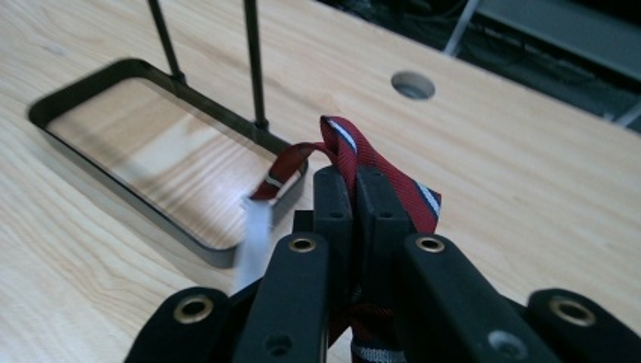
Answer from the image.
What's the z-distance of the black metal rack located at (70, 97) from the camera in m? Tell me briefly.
The camera is 0.262 m from the black metal rack located at (70, 97).
